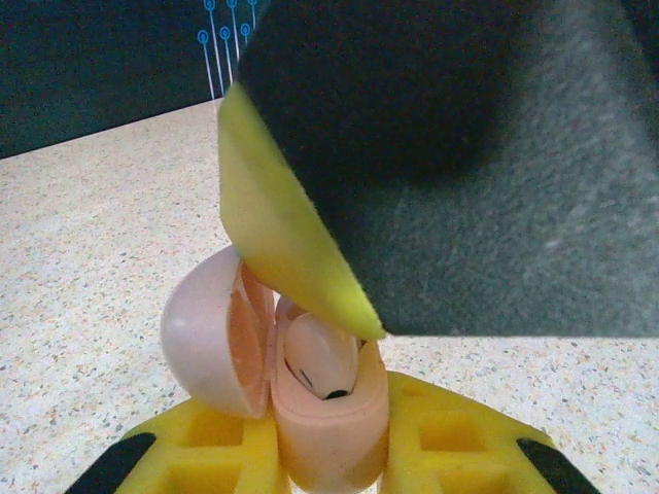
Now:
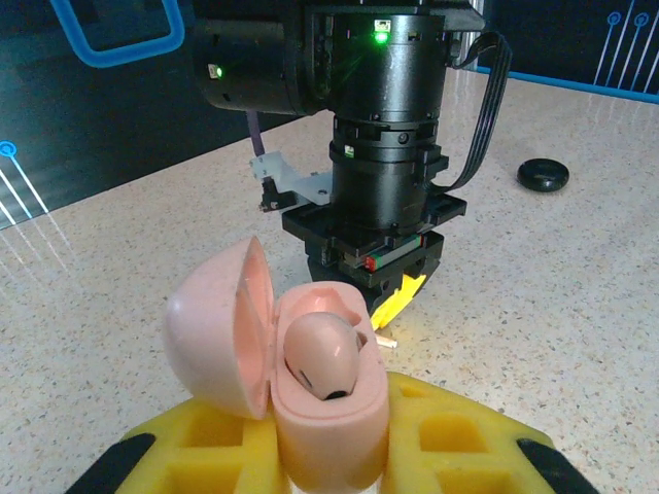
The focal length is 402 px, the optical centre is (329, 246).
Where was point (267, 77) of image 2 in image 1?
moved
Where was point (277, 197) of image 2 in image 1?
moved
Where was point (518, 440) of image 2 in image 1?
on the gripper
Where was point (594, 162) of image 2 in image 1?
hidden
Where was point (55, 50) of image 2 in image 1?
out of view
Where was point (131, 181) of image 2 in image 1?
out of view
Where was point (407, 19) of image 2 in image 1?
out of view
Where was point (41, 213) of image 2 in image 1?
out of view
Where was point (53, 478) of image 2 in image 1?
out of view
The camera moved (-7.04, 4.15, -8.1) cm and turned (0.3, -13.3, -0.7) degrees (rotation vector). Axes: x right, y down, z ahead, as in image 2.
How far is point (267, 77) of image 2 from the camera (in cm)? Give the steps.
In image 1: it moved, so can't triangulate
Depth by eye ≈ 19.9 cm
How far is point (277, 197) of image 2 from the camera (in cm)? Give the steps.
In image 1: it moved, so can't triangulate
Depth by eye ≈ 28.4 cm
